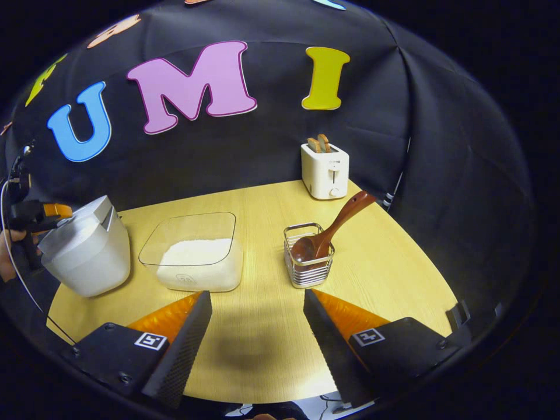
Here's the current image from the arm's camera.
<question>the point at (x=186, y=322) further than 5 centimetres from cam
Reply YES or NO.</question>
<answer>YES.</answer>
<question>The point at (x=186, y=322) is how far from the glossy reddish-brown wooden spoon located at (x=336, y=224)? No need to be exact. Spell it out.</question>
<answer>Twenty-six centimetres.</answer>
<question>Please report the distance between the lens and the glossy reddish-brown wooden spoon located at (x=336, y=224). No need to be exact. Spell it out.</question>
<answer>Thirty centimetres.</answer>
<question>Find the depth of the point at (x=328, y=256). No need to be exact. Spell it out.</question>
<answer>Thirty centimetres.</answer>
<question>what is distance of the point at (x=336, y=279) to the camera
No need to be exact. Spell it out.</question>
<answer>Thirty-six centimetres.</answer>
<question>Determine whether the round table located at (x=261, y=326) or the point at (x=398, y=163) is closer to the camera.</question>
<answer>The round table located at (x=261, y=326).</answer>
